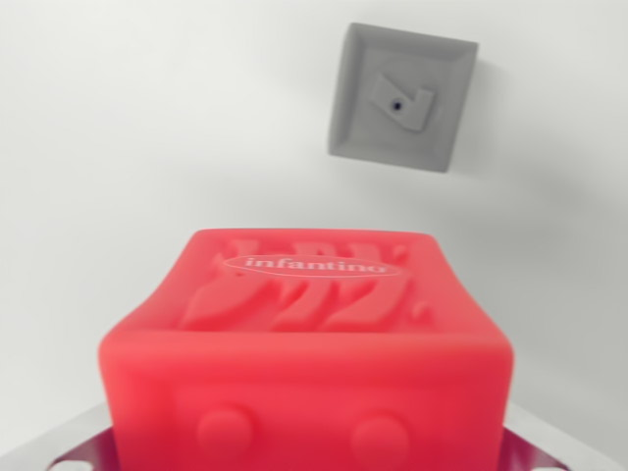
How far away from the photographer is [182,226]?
28.3 centimetres

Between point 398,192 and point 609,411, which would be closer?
point 398,192

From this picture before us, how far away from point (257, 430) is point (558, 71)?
25.3cm

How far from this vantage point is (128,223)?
282 mm

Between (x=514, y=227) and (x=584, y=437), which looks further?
(x=584, y=437)

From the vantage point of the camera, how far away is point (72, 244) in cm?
28.6

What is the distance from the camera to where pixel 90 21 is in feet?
0.82

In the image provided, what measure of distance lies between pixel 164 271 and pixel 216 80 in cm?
11.2

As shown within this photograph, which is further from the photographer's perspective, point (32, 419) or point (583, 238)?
point (32, 419)

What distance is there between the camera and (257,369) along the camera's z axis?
69mm

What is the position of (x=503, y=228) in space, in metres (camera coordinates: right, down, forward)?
(0.103, -0.005, 0.281)

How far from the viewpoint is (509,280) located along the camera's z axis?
0.29m

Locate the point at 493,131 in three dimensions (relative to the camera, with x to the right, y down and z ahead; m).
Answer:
(0.091, -0.056, 0.266)

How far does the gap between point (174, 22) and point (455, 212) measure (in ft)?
0.59

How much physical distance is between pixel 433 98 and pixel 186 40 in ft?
0.42

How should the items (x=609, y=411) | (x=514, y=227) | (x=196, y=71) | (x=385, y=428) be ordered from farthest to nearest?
(x=609, y=411), (x=514, y=227), (x=196, y=71), (x=385, y=428)

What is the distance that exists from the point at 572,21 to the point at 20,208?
1.016 ft

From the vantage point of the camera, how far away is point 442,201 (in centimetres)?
27.7

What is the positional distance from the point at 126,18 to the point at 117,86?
0.03 metres

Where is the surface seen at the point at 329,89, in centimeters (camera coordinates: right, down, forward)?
(0.4, -7.7, 26.1)

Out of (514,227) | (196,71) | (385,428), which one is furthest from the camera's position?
(514,227)

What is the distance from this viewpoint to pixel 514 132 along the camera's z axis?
26.6 centimetres

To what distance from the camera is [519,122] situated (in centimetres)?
26.5
